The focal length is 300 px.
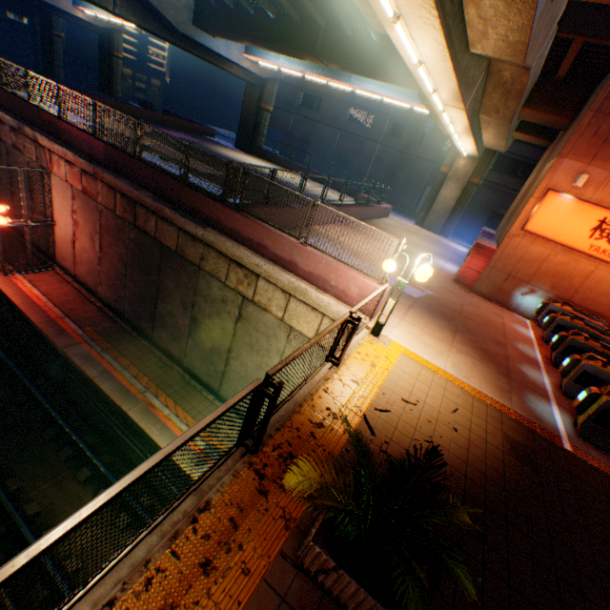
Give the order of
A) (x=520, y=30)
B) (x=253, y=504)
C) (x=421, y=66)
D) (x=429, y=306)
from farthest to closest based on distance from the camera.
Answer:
(x=429, y=306)
(x=421, y=66)
(x=520, y=30)
(x=253, y=504)

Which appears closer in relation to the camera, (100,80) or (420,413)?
(420,413)

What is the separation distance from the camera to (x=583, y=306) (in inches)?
473

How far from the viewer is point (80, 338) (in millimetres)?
12531

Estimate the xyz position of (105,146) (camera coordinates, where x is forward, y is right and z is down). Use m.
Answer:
(11.72, -7.67, -6.10)

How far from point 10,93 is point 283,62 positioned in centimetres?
1836

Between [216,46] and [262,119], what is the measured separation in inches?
346

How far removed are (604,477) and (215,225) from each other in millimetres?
11108

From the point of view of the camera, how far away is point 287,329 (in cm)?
940

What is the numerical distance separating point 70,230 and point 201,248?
29.2 feet

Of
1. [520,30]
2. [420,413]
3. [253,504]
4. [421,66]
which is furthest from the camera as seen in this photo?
[421,66]

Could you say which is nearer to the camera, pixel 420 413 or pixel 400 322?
pixel 420 413

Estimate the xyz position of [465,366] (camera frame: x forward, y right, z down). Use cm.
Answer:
(761, 401, 153)

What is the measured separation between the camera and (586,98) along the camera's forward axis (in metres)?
12.9

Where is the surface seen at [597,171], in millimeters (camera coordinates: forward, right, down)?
(10836, 10379, -4758)

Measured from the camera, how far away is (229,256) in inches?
375

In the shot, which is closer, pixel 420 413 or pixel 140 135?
pixel 420 413

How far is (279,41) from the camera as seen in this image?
18688 mm

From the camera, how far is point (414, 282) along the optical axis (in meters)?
12.3

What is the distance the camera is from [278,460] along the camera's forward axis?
3.86m

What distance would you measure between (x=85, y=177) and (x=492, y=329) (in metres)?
16.8

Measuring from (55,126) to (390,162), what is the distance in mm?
35045

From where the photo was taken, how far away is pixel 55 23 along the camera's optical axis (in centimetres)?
4488
